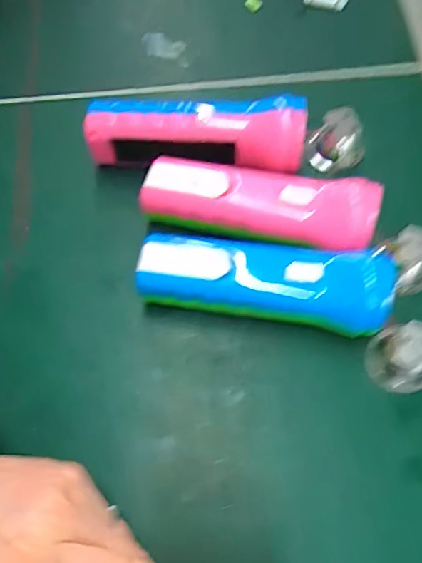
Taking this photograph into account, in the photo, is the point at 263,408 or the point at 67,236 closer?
the point at 263,408

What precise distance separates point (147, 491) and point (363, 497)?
13.0cm

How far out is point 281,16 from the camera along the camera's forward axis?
0.458 meters

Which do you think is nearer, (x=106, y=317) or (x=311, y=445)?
(x=311, y=445)

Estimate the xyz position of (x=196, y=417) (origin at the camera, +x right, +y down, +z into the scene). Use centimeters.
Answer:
(-1.0, 8.9, 29.1)

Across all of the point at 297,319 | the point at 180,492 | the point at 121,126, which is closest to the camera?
the point at 180,492

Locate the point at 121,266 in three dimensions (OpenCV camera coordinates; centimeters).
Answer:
(-6.4, -1.0, 33.4)

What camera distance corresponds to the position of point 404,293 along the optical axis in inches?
12.98

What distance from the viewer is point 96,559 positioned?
0.166 m

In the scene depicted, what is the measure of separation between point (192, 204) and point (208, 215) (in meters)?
0.014

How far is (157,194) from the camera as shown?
33.3cm

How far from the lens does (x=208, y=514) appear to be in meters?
0.266

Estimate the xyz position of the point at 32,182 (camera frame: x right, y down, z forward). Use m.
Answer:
(-0.144, -0.078, 0.382)

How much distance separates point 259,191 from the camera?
0.324 metres

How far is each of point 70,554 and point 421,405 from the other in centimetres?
23.0

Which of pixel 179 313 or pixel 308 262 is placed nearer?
pixel 308 262

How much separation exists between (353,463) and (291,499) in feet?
0.143

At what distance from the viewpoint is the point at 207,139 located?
34.5 cm

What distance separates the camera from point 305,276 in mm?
288

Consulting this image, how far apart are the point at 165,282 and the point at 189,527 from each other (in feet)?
0.501

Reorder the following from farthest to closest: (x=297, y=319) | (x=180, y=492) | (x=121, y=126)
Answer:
1. (x=121, y=126)
2. (x=297, y=319)
3. (x=180, y=492)

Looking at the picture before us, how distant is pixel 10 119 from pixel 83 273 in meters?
0.168

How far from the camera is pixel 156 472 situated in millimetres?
276
